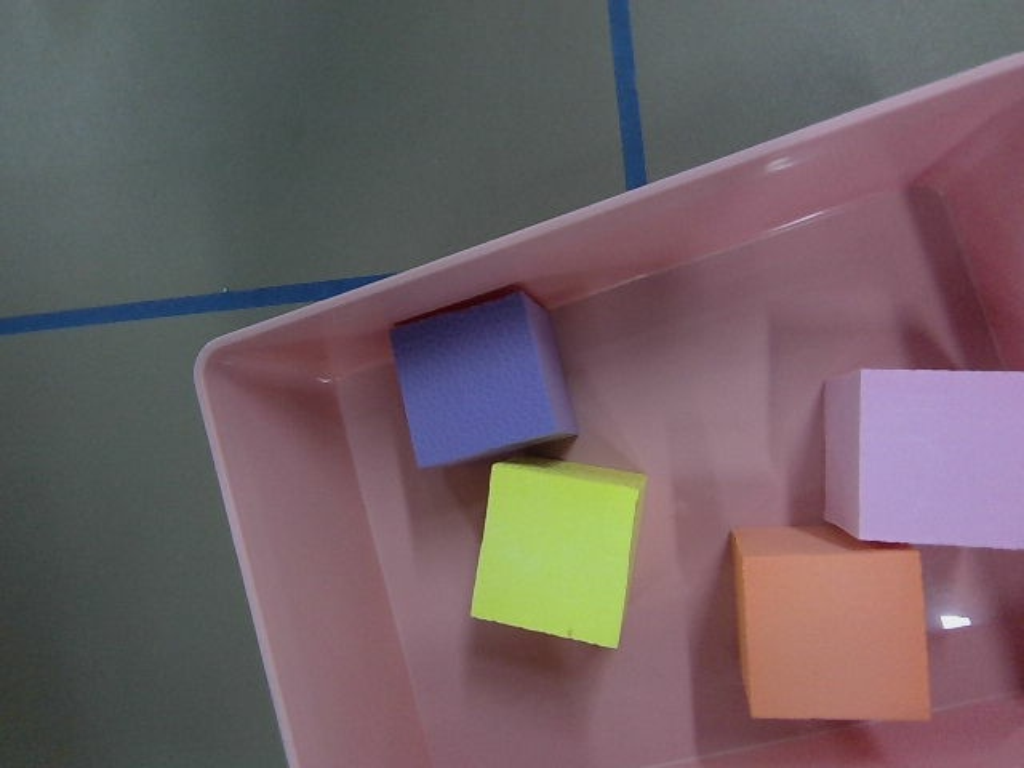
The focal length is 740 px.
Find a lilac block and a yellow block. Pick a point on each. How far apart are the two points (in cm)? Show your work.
Lilac block: at (922, 444), depth ≈ 26.9 cm
Yellow block: at (560, 532), depth ≈ 28.3 cm
Offset across the image ≈ 13.6 cm
Depth offset = 28.3 - 26.9 = 1.4 cm
Total distance = sqrt(offset across the image^2 + depth offset^2) = sqrt(13.6^2 + 1.4^2) = 13.7 cm
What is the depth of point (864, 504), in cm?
27.2
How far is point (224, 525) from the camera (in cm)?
39.8
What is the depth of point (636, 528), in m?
0.307
